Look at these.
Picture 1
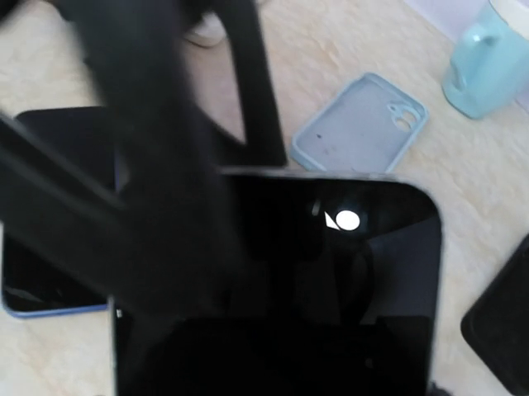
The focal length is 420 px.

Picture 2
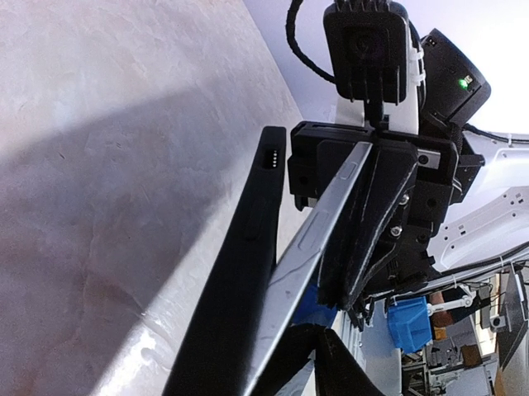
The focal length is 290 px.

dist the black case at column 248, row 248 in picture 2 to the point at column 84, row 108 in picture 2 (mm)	120
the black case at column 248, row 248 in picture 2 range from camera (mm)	79
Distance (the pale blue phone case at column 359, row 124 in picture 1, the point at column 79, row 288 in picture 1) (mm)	259
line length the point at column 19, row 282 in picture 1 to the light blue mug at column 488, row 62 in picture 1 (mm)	412
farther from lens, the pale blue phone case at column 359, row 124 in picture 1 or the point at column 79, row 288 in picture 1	pale blue phone case at column 359, row 124 in picture 1
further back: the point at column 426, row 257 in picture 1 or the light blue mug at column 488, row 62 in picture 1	light blue mug at column 488, row 62 in picture 1
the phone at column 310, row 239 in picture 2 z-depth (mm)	82
